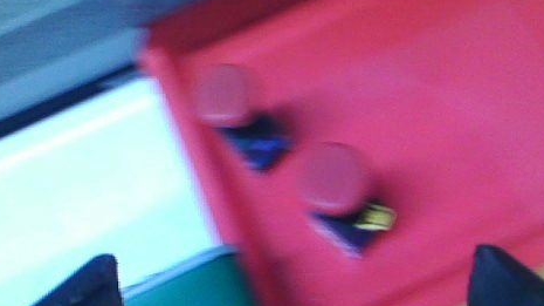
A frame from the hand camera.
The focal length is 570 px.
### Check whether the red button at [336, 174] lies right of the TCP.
yes

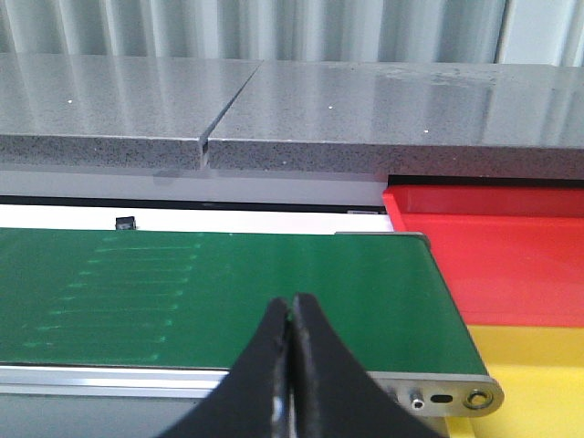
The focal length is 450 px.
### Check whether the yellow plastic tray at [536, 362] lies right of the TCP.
yes

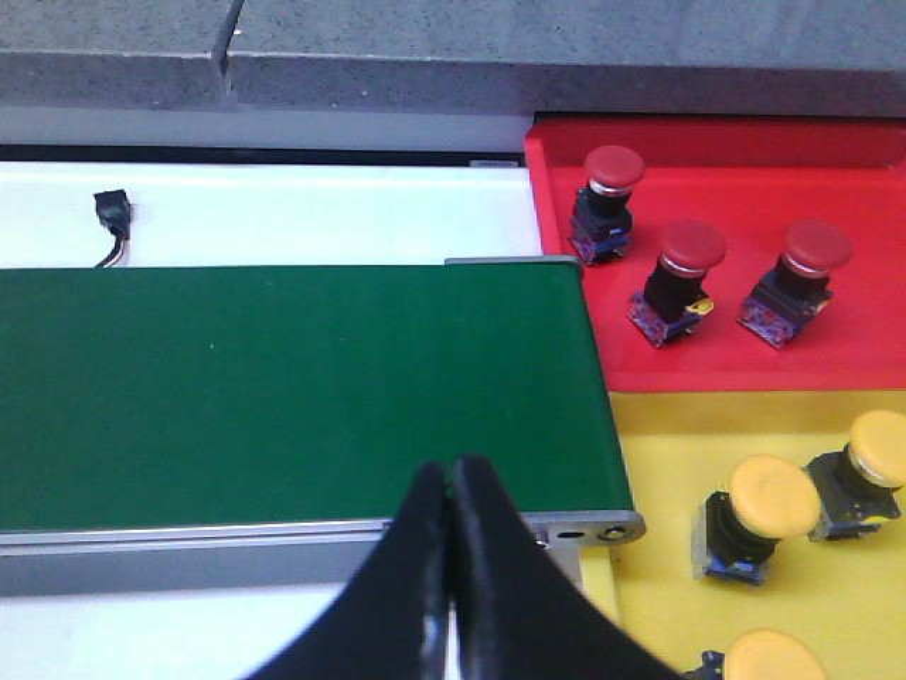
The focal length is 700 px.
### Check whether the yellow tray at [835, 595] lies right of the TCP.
yes

